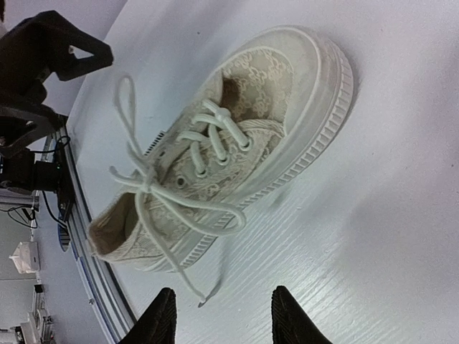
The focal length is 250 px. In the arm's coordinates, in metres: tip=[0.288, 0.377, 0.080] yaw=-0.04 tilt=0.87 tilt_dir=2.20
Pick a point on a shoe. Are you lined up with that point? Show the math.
Shoe: at (271, 107)
Where the gripper would land if it went straight down: (299, 261)
Offset right in the image ≈ 0.003 m
Offset up in the image ≈ 0.097 m
Image right, in the arm's axes = (cos(yaw), sin(yaw)) = (cos(-0.04), sin(-0.04)) = (0.999, -0.040)
Image up, in the arm's axes = (-sin(yaw), cos(yaw)) = (0.040, 0.999)
Move = offset right · image right + offset up · image up = 0.003 · (0.999, -0.040) + 0.097 · (0.040, 0.999) = (0.007, 0.097) m
Goal = tip + move = (0.288, 0.377) + (0.007, 0.097) = (0.295, 0.474) m
Distance to move = √(0.007² + 0.097²) = 0.097 m
Lined up (within 0.02 m)? 0.097 ≥ 0.02, so no
